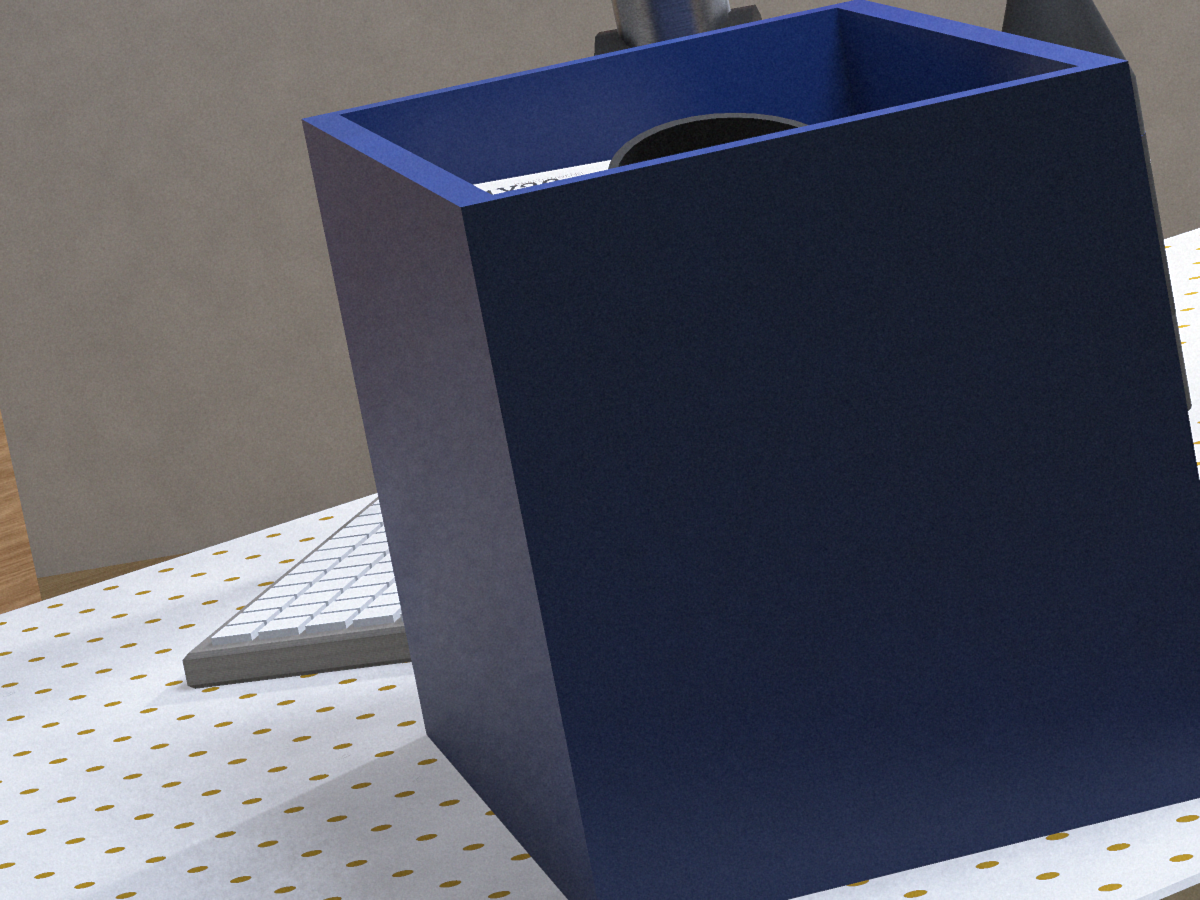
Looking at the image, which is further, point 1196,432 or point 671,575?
point 1196,432

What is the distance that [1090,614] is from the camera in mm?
1457

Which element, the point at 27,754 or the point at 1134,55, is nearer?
the point at 27,754

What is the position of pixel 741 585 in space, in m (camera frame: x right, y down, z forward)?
(0.041, 0.039, 1.433)

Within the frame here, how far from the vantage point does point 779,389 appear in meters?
1.427

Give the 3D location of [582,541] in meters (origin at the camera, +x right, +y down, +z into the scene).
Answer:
(-0.005, 0.026, 1.421)

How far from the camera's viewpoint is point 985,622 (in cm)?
145.0

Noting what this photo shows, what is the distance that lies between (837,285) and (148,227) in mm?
3862

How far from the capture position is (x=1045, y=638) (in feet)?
4.773

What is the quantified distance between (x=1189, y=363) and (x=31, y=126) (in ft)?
10.636

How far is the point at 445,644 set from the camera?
5.353 ft

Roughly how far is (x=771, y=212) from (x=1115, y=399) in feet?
0.388

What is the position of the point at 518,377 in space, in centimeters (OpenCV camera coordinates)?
(-2.3, -2.1, 141.0)

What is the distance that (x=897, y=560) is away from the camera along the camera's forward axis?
56.76 inches

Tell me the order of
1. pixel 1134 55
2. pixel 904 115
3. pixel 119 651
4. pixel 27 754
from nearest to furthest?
pixel 904 115
pixel 27 754
pixel 119 651
pixel 1134 55

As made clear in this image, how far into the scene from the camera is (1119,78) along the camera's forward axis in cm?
143.4

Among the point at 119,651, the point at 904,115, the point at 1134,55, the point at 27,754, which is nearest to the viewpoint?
the point at 904,115

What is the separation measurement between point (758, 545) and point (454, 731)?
0.831 feet

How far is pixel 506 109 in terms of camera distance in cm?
169.2

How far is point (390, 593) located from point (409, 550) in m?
0.226

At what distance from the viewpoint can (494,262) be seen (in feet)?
4.605

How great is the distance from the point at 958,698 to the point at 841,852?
0.057 metres
